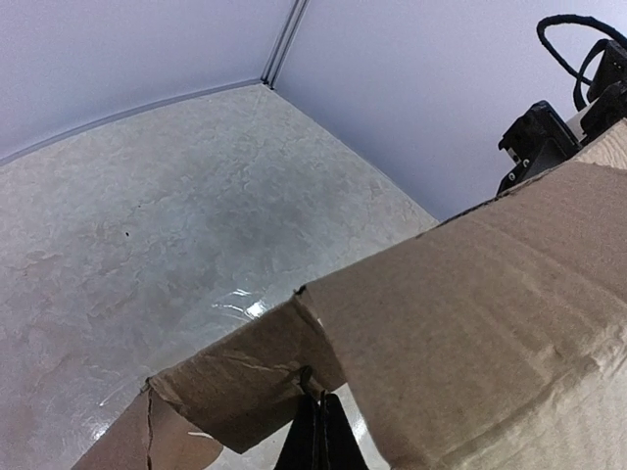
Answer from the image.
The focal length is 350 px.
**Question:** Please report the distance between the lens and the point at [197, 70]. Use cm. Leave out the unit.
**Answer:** 67.3

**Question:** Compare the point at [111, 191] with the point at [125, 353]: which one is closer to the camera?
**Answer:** point at [125, 353]

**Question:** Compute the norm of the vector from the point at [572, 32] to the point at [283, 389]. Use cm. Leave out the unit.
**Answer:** 74.8

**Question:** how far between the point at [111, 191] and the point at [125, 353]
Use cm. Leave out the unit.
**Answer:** 25.0

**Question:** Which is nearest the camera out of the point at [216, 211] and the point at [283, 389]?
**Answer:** point at [283, 389]

